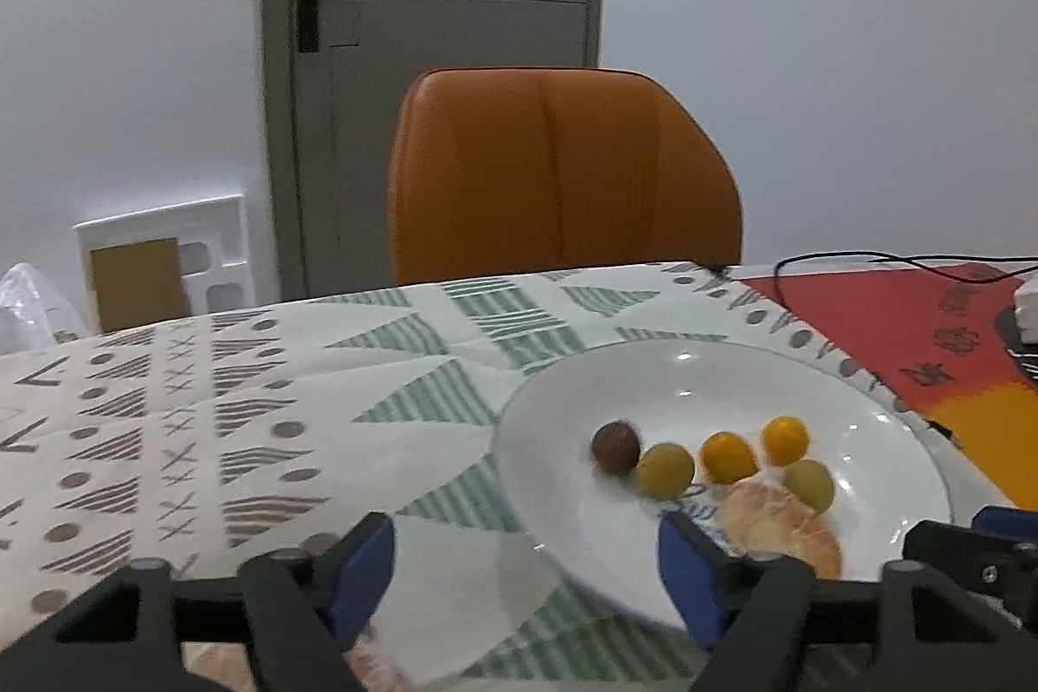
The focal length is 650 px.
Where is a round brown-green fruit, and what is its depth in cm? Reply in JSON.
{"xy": [668, 467], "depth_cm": 28.4}
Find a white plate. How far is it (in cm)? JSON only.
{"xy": [682, 392], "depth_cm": 34.2}
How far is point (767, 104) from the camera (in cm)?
110.3
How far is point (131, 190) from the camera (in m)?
1.354
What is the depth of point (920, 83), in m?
0.771
